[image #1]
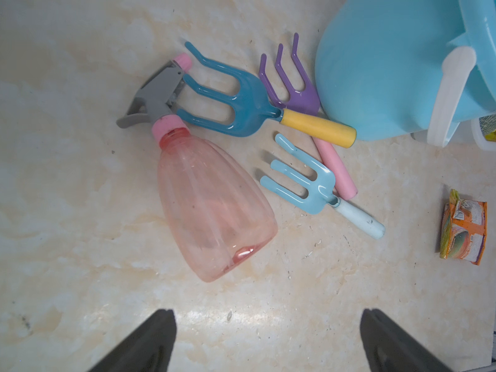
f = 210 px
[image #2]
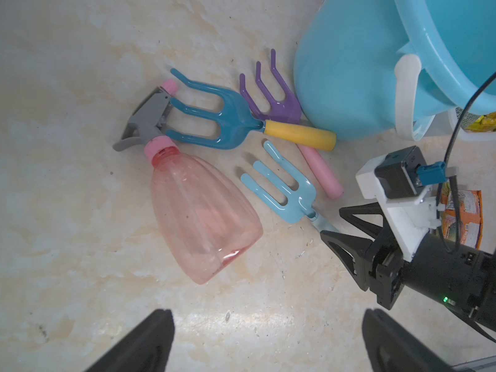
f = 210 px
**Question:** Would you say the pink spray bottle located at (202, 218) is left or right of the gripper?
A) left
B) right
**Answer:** A

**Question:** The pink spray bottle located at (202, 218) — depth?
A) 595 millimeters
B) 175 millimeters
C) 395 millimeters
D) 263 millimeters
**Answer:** B

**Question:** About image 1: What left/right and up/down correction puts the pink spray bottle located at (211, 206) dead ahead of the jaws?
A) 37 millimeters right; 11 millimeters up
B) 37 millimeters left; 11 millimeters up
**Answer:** B

